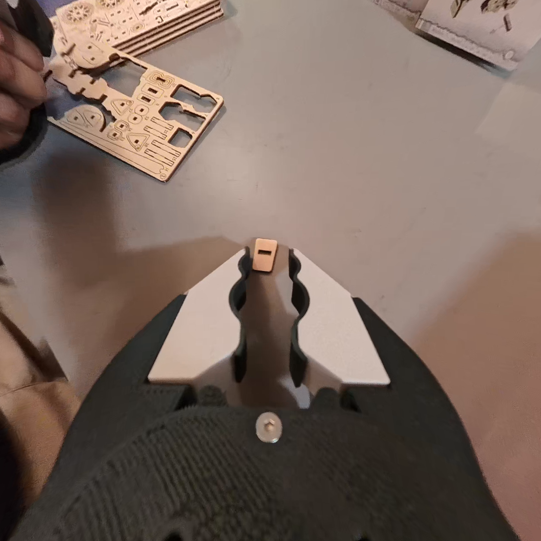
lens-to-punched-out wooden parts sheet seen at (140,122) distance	191 mm
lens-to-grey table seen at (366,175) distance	168 mm
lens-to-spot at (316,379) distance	70 mm
